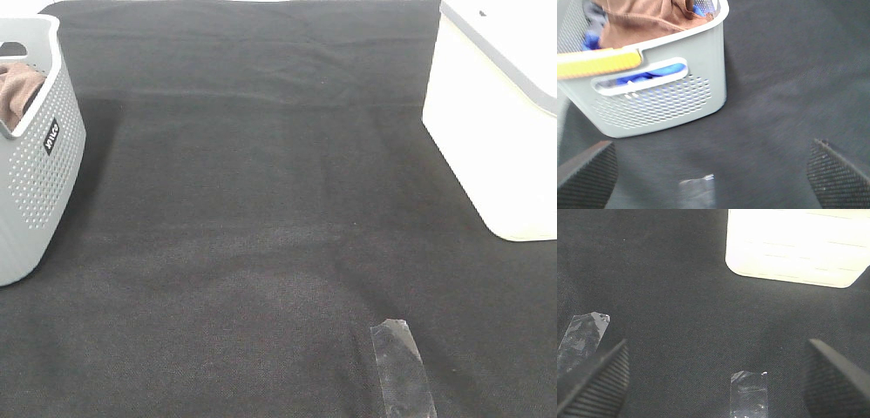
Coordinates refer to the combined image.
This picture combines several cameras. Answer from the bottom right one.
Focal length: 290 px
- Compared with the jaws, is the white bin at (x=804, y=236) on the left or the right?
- Right.
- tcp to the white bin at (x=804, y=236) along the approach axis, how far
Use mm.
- 278 mm.
